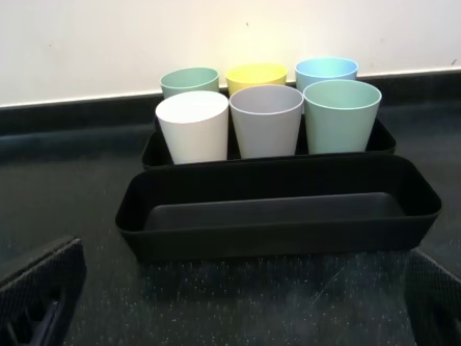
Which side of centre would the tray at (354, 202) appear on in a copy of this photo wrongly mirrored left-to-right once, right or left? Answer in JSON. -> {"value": "left"}
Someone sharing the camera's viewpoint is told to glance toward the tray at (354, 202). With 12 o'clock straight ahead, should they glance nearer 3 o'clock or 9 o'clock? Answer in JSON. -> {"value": "3 o'clock"}
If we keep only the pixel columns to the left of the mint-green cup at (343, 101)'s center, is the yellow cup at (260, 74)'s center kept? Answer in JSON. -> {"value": "yes"}
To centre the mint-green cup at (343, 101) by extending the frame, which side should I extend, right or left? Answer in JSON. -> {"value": "right"}
